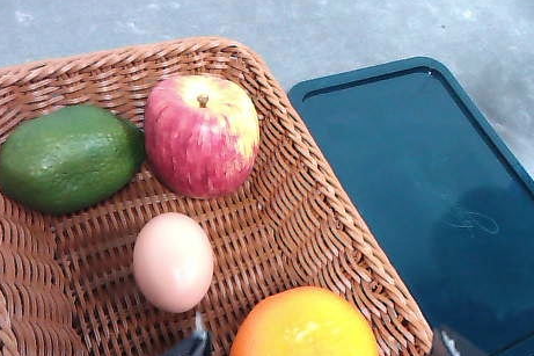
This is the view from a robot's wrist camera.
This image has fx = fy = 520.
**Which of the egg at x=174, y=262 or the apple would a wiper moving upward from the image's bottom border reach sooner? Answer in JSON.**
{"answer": "the egg"}

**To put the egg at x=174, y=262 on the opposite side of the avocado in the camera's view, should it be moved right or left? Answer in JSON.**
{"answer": "left"}

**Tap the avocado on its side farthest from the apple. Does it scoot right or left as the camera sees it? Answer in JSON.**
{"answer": "right"}

